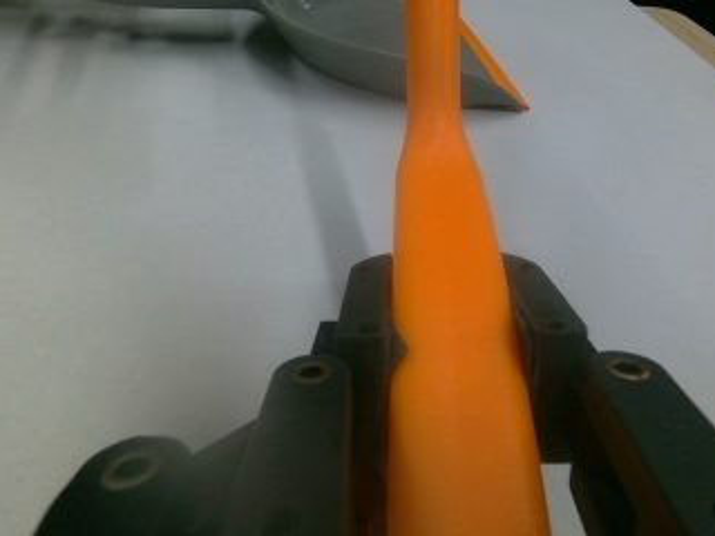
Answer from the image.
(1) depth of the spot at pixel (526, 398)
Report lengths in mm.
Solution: 73 millimeters
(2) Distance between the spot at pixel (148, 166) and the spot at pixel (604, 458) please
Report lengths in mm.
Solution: 213 millimeters
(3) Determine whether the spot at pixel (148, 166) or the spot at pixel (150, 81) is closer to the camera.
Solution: the spot at pixel (148, 166)
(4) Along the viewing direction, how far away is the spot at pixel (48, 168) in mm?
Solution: 215 millimeters
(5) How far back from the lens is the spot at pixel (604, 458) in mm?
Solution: 61 millimeters
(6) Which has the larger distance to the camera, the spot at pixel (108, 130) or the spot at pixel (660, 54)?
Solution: the spot at pixel (660, 54)
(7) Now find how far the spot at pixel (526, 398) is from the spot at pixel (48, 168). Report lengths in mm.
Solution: 220 millimeters
